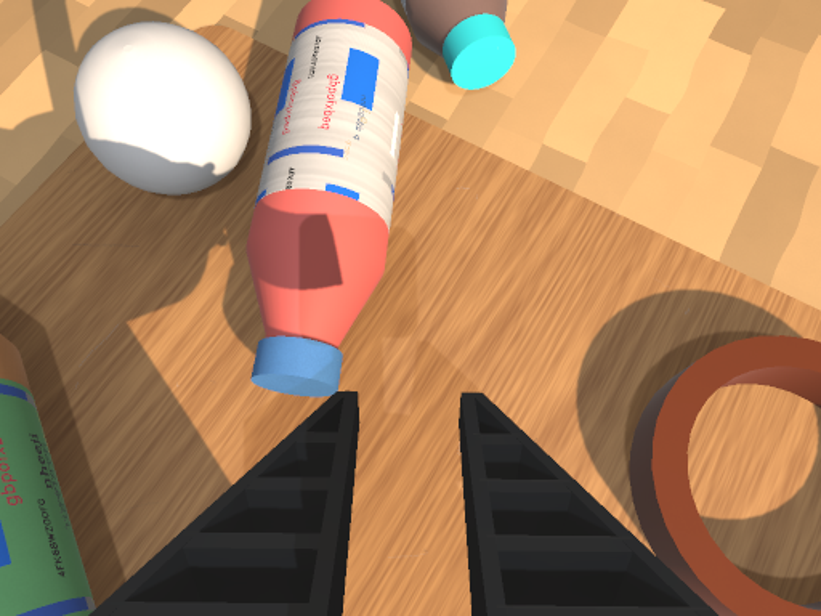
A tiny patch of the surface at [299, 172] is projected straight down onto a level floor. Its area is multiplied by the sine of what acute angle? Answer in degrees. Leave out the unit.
79
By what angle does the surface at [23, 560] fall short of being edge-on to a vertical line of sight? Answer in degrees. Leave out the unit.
27
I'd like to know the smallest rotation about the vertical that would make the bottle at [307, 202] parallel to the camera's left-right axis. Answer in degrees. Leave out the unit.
84
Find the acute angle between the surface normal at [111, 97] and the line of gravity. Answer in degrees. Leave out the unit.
34
